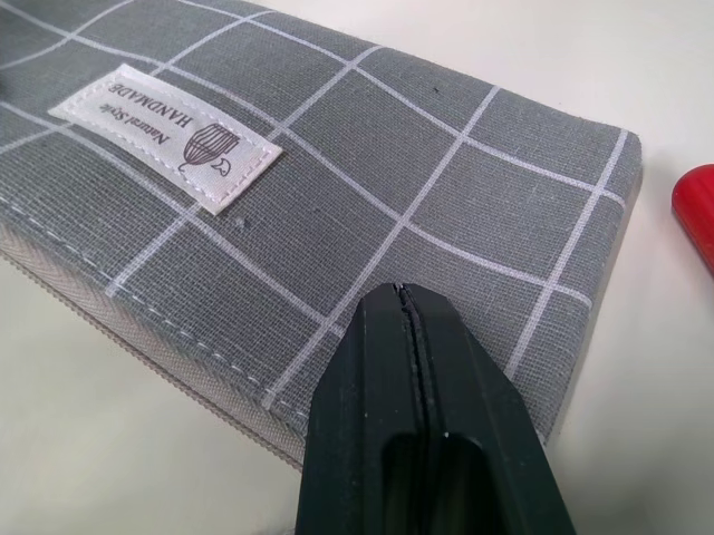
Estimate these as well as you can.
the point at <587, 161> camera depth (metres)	0.123
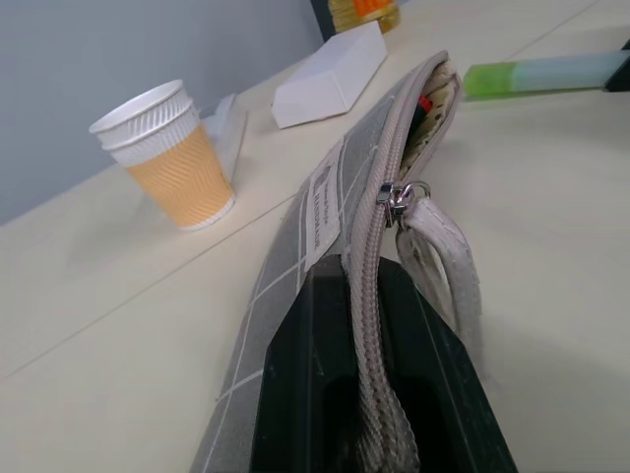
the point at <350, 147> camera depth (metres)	0.134
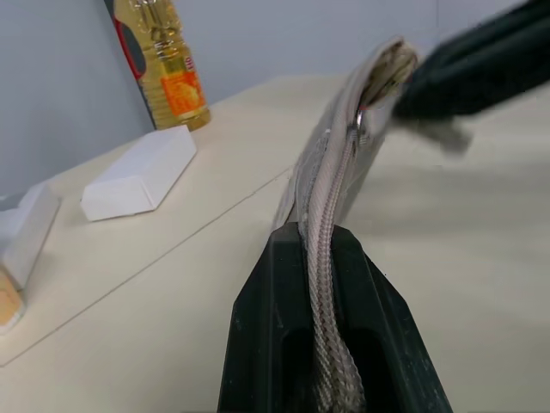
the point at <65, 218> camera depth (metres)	0.400
